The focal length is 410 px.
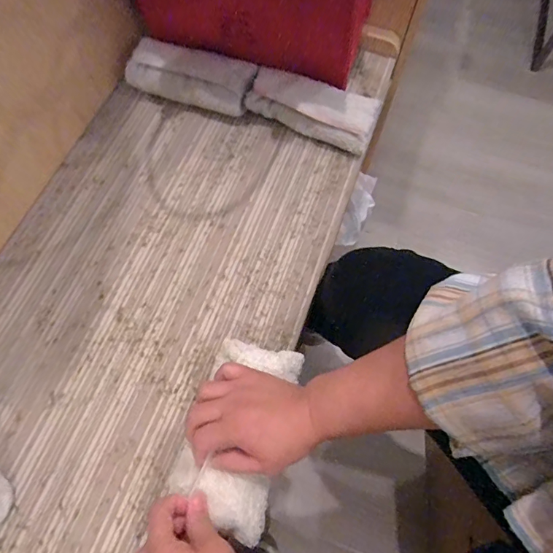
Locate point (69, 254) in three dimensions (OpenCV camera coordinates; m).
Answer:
(-0.255, -0.026, 0.507)

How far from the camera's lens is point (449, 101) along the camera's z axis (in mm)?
1194

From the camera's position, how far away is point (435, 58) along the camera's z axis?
1255 mm

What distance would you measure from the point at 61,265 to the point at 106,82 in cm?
27.1

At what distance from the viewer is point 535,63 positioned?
139.4 cm

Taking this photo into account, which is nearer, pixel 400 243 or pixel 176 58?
pixel 176 58

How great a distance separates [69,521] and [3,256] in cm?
31.3

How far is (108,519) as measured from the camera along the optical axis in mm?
397

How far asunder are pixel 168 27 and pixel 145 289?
0.354 meters

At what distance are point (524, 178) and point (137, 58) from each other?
99.2 centimetres

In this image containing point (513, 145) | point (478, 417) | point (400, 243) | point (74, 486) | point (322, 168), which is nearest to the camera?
point (478, 417)

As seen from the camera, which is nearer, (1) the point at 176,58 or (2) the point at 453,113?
(1) the point at 176,58

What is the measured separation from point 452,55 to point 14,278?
135.7 centimetres

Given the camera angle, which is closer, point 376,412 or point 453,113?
point 376,412

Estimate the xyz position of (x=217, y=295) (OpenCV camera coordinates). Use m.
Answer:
(-0.070, 0.022, 0.491)

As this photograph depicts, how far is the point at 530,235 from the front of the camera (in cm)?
102.7

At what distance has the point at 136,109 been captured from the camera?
600 millimetres

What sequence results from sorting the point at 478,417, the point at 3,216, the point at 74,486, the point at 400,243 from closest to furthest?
the point at 478,417 → the point at 74,486 → the point at 3,216 → the point at 400,243

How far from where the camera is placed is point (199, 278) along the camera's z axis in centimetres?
50.0

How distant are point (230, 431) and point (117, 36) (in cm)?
52.9

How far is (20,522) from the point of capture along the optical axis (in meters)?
0.395

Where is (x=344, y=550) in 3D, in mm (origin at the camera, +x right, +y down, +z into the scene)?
(125, 504, 751)

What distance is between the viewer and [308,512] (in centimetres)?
77.1
